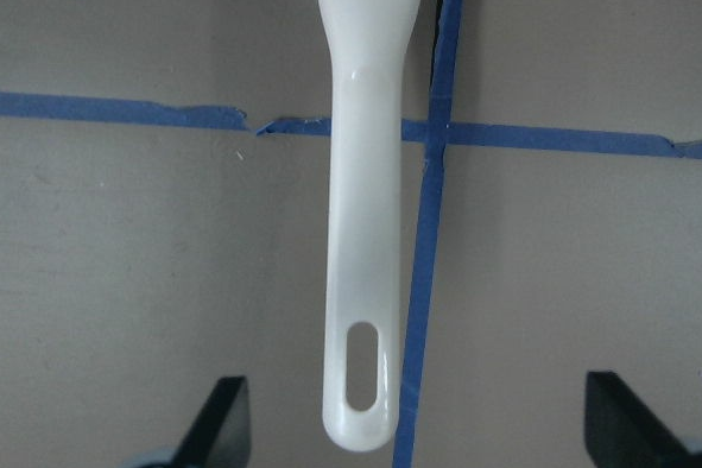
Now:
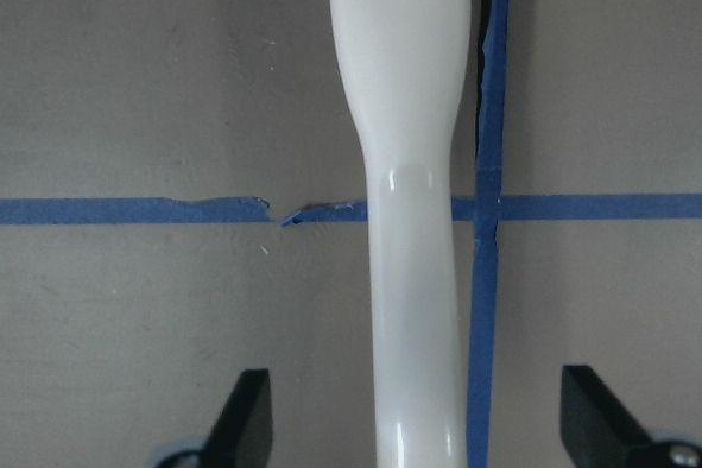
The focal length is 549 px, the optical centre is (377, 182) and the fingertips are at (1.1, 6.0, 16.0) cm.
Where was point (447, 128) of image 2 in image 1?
[403, 39]
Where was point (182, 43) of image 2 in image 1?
out of view
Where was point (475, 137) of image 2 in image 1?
[431, 67]
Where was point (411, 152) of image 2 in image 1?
[372, 56]
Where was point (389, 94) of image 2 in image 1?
[355, 7]
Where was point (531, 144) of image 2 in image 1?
[478, 78]
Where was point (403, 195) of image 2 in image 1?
[361, 93]
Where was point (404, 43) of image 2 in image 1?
out of view
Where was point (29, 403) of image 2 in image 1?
[16, 283]
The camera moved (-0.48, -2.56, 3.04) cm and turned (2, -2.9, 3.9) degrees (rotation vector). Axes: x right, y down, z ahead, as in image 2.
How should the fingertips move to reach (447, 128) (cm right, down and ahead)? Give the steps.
In image 1: (403, 39)
Lens distortion: small
Without the rotation = (403, 39) rotated by (-2, 2.9, -3.9) degrees = (421, 56)
Parallax in y = 56 − 128 = -72 px
Pixels from centre = 56 − 182 = -126 px
Depth = (focal length × move down − pixels from centre × move ahead) ÷ parallax = (549 × (-2.56) − (-126) × 3.04) ÷ (-72) = (-1405.44 − (-383.04)) ÷ (-72) = -1022.4 ÷ (-72) = 14.2 cm
Right of the camera = (x − centre x) × depth ÷ focal length = (447 − 377) × 14.2 ÷ 549 = 1.8 cm
Down from the camera = (y − centre y) × depth ÷ focal length = (128 − 182) × 14.2 ÷ 549 = -1.4 cm
Offset = (right, down, depth) − fingertips = (1.8, -1.4, 14.2) − (1.1, 6.0, 16.0) = (0.7, -7.4, -1.8) cm
Between the fingers? no
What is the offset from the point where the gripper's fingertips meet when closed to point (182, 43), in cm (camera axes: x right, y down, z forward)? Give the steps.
In image 1: out of view, so can't triangulate
Depth ≈ 19.6 cm
Right of the camera = (x − centre x) × depth ÷ focal length = (182 − 377) × 19.6 ÷ 549 = -7.0 cm
Down from the camera = (y − centre y) × depth ÷ focal length = (43 − 182) × 19.6 ÷ 549 = -5.0 cm
Offset = (right, down, depth) − fingertips = (-7.0, -5.0, 19.6) − (1.1, 6.0, 16.0) = (-8.1, -11.0, 3.6) cm
Between the fingers? no
